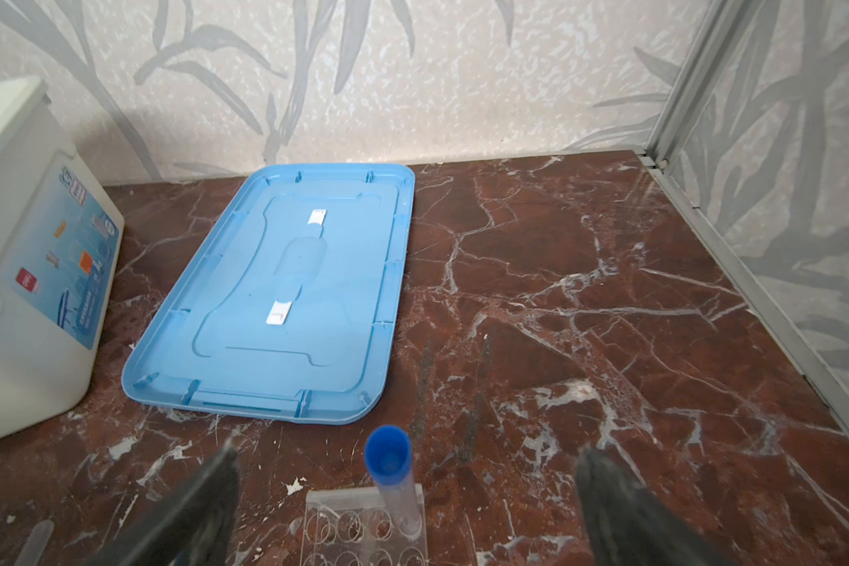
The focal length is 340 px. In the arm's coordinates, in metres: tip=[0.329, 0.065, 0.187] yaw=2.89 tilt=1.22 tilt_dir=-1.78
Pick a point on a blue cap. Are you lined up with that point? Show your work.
Blue cap: at (387, 454)
Where the gripper would land, going straight down: (408, 485)
Gap right in the image ≈ -0.006 m
Gap up in the image ≈ 0.008 m
Image right, in the arm's axes = (cos(yaw), sin(yaw)) = (cos(2.89), sin(2.89)) = (-0.969, 0.249)
Image up, in the arm's axes = (-sin(yaw), cos(yaw)) = (-0.249, -0.969)
Move = gap right * image right + gap up * image up = -0.006 * (-0.969, 0.249) + 0.008 * (-0.249, -0.969) = (0.004, -0.009) m
Target = tip + move = (0.329, 0.065) + (0.004, -0.009) = (0.333, 0.056) m
Length of the move = sqrt(0.004^2 + (-0.009)^2) = 0.010 m
Lined up (within 0.02 m)? 0.010 < 0.02, so yes
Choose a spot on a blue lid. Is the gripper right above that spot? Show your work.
Blue lid: at (267, 340)
Where the gripper would land, going straight down: (408, 485)
Gap right in the image ≈ -0.148 m
Gap up in the image ≈ 0.152 m
Image right, in the arm's axes = (cos(yaw), sin(yaw)) = (cos(2.89), sin(2.89)) = (-0.969, 0.249)
Image up, in the arm's axes = (-sin(yaw), cos(yaw)) = (-0.249, -0.969)
Move = gap right * image right + gap up * image up = -0.148 * (-0.969, 0.249) + 0.152 * (-0.249, -0.969) = (0.106, -0.184) m
Target = tip + move = (0.329, 0.065) + (0.106, -0.184) = (0.435, -0.119) m
Length of the move = sqrt(0.106^2 + (-0.184)^2) = 0.212 m
Lined up (within 0.02 m)? 0.212 >= 0.02, so no
